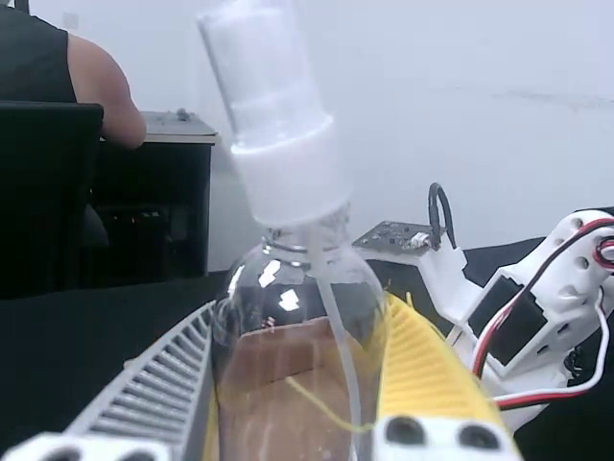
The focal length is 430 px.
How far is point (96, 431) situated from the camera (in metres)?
0.078

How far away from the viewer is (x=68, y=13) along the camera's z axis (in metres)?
1.388

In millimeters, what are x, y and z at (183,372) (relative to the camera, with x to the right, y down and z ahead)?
(-28, 31, 98)

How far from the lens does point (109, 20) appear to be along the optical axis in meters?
1.427

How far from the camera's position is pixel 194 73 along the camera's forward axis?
1.524 m

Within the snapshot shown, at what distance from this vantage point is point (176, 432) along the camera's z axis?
0.084 meters

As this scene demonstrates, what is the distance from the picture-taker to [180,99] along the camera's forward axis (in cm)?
154.1

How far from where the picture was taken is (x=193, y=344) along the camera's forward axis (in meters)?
0.107

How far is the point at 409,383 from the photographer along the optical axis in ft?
0.312

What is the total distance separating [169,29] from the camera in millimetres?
1473
